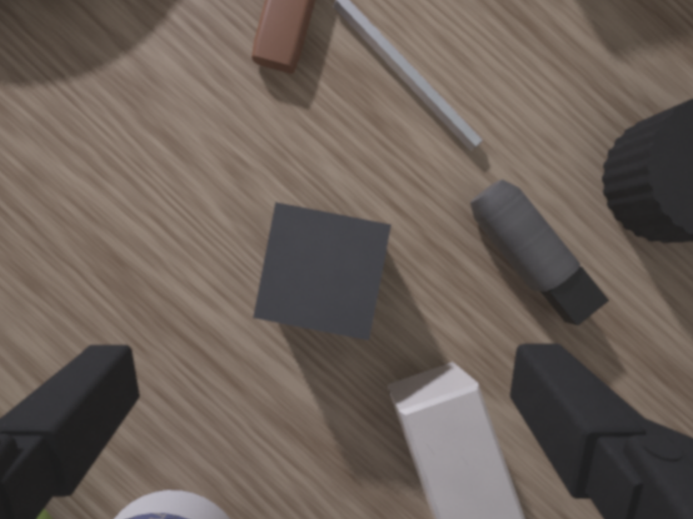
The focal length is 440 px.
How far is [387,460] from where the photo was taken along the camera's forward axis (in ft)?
0.563

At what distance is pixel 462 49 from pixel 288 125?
0.244 feet

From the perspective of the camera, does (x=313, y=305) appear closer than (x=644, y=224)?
Yes

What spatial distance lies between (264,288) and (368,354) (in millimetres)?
58

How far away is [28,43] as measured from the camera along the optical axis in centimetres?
16.5

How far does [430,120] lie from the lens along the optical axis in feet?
0.564

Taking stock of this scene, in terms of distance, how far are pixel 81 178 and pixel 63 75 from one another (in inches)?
1.60

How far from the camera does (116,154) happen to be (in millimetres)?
166

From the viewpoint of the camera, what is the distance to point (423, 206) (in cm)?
17.2

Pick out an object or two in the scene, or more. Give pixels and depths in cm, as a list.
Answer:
- block [458, 460]: 14.1 cm
- cube [322, 270]: 13.4 cm
- plug [537, 251]: 15.5 cm
- cap [673, 173]: 15.1 cm

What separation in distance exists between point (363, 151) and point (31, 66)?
133 millimetres

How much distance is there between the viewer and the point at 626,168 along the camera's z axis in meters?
0.162

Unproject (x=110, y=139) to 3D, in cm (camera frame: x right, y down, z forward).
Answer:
(-9.2, -4.7, 16.6)

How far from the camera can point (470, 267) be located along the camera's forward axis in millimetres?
173

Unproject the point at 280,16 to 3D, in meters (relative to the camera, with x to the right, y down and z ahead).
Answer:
(-0.024, -0.090, 0.160)

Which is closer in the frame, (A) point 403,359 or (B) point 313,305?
(B) point 313,305

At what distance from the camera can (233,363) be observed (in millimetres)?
169

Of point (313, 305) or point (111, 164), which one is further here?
point (111, 164)
